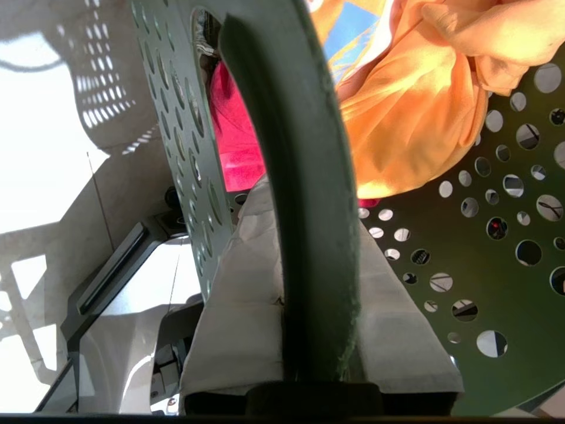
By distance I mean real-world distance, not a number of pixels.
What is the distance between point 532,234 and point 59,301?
67.9 cm

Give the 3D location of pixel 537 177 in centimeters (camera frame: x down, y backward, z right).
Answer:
(-2.0, -22.4, 14.6)

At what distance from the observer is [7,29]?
0.518 metres

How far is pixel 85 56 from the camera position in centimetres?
57.3

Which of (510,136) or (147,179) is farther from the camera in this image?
(147,179)

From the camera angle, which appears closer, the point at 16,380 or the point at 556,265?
the point at 556,265

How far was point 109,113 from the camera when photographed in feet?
2.007

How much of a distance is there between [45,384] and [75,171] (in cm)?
38.7

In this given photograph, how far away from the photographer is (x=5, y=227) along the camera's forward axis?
22.15 inches

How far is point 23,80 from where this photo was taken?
538 mm

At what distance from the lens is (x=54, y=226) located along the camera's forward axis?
23.57 inches

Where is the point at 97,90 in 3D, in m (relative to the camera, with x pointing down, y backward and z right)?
(-0.195, -0.596, -0.298)

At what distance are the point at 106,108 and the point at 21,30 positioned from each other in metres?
0.150

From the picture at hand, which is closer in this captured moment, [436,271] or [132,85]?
[436,271]

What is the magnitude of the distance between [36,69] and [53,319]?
0.407 m

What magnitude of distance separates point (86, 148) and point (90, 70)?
12.2cm

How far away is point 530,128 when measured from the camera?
0.228 m

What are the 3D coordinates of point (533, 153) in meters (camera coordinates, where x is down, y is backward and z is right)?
(-0.034, -0.226, 0.145)

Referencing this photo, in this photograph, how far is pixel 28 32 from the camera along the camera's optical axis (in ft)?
1.728

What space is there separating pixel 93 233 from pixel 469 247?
585 millimetres

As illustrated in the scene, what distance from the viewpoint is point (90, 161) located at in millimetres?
609
